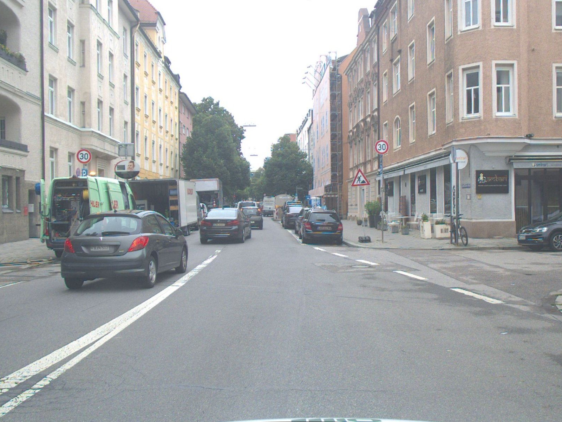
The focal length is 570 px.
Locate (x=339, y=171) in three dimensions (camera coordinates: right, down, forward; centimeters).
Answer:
(645, -416, 6245)

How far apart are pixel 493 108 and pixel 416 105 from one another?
9.00 m

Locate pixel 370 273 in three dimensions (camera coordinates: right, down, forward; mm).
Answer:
(2067, 1377, 13046)

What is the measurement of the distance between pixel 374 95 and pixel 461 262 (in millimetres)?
29500

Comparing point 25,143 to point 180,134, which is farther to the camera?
point 180,134

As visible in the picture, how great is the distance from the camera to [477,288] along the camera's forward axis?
35.7 ft

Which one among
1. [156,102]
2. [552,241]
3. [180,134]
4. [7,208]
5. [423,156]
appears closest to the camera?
[552,241]

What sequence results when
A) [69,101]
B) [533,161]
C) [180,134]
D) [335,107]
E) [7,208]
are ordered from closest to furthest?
[533,161], [7,208], [69,101], [335,107], [180,134]

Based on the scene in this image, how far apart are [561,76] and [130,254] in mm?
20194

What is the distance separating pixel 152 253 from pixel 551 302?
7.39 metres

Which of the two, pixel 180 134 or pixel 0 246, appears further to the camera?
pixel 180 134

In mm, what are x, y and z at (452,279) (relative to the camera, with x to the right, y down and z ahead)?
(3661, 1396, 11974)

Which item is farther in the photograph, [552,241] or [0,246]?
[0,246]

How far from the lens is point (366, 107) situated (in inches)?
1811

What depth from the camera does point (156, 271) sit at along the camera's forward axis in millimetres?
11369

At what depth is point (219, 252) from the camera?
778 inches

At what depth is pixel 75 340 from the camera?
6829 millimetres

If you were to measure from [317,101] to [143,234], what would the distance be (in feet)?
206

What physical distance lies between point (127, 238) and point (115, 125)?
103 feet

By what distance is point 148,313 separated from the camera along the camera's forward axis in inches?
336

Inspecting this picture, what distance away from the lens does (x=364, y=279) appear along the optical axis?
12.2 m

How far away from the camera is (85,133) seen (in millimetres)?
34700

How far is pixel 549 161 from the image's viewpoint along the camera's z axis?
2264cm
